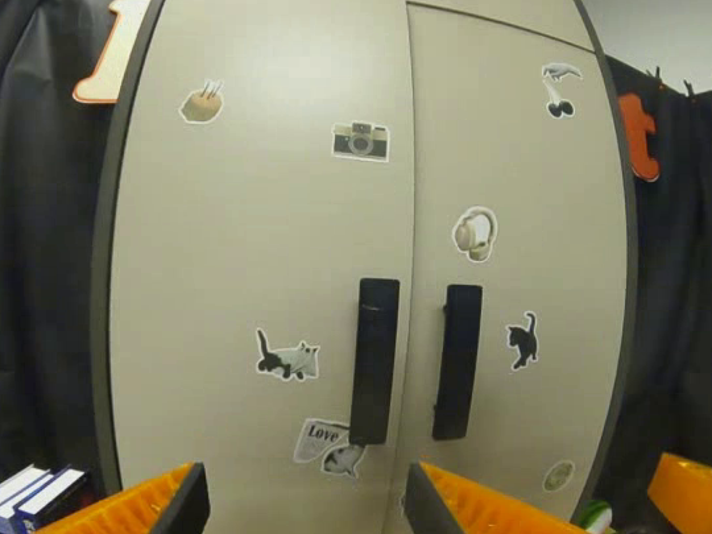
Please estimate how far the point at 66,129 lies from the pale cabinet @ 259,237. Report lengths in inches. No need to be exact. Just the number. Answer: 23
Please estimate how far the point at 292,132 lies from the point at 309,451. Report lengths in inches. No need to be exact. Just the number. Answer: 11
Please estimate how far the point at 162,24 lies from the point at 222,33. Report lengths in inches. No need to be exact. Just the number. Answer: 2
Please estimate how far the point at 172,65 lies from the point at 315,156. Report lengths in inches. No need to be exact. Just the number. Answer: 6
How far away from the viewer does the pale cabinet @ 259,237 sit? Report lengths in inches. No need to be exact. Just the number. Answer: 11
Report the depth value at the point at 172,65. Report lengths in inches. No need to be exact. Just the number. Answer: 11
